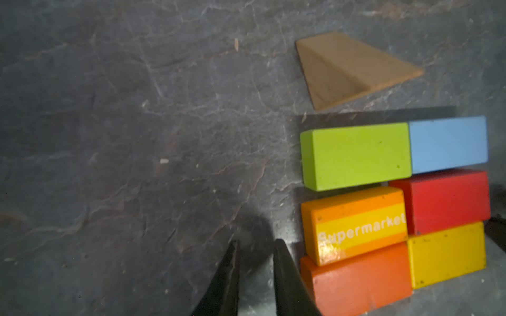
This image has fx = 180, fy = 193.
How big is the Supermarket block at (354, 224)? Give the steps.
Real size ~ 6.0 cm
Edges: (304, 235), (404, 214)
Size in the image = sqrt((404 - 304)**2 + (235 - 214)**2) = 102 px
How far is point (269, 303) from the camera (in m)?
0.101
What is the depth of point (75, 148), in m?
0.083
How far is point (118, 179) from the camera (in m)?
0.086
